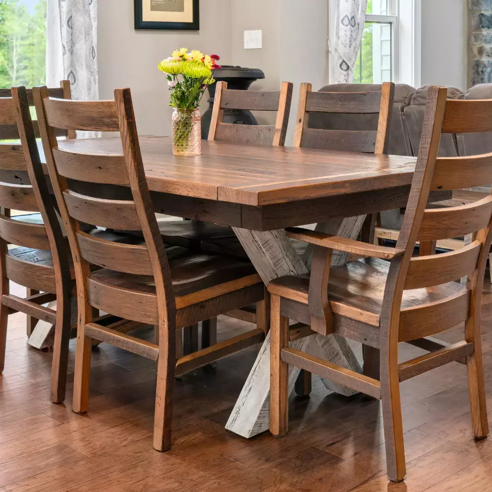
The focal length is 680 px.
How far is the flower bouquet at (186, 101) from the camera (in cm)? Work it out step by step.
Edge pixels: (198, 50), (174, 155)
Actual size ≈ 37.2 cm
Size in pixels = √((198 − 174)² + (155 − 50)²) = 108 px
Distance = focal length × actual size / size in pixels = 680 × 37.2 / 108 = 234.2 cm
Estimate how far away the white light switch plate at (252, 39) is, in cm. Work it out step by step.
Edge pixels: (252, 30), (252, 49)
Actual size ≈ 15.1 cm
Size in pixels = 49 − 30 = 19 px
Distance = focal length × actual size / size in pixels = 680 × 15.1 / 19 = 540.4 cm
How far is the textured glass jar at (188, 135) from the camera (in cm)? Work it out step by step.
Edge pixels: (186, 109), (186, 156)
Actual size ≈ 16.3 cm
Size in pixels = 156 − 109 = 47 px
Distance = focal length × actual size / size in pixels = 680 × 16.3 / 47 = 235.8 cm
